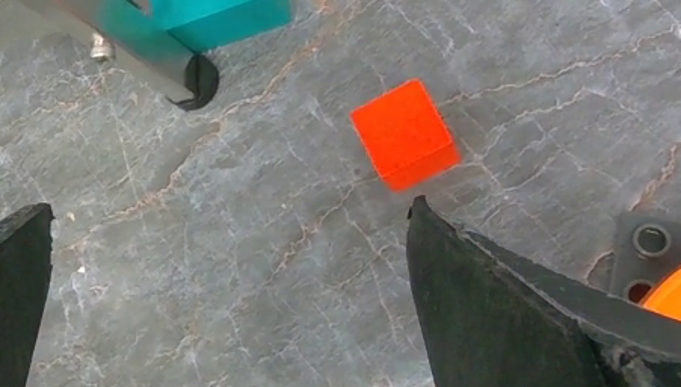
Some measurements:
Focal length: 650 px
Input: Say how much deeper the spot at pixel (551, 250) sits than the spot at pixel (494, 375). (Unit: millimetres) Return JSON.
Output: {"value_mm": 112}
Input: Say how much deeper the spot at pixel (135, 179) sits than the spot at pixel (613, 55). (Unit: millimetres) Return JSON.
Output: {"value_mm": 38}
Input: Depth-wise, the spot at pixel (479, 277) or the spot at pixel (231, 176): which comes first? Return JSON.
Output: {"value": "spot at pixel (479, 277)"}
Input: depth of the spot at pixel (98, 88)
(Unit: millimetres) Return JSON.
Output: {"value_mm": 277}
Input: For the log: distance between the spot at pixel (613, 55) and the spot at pixel (135, 179), in millimetres? Return JSON.
Output: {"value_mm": 181}
